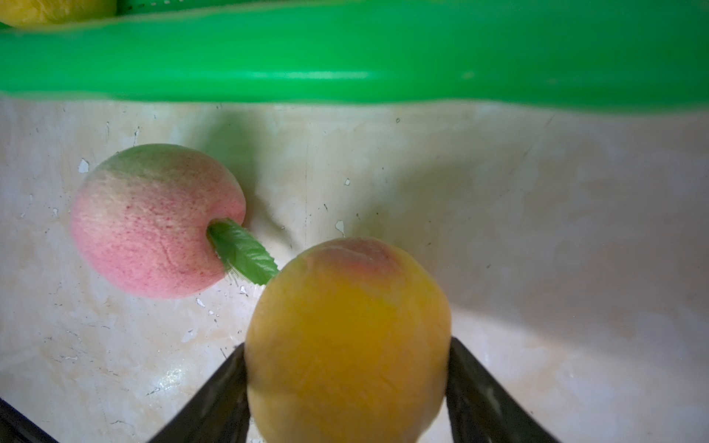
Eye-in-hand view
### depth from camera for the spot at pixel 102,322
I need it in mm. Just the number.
210

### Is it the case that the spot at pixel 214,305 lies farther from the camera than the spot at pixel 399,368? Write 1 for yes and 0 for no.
1

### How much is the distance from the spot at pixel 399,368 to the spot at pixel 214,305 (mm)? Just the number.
150

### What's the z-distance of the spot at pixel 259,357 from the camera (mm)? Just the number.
76

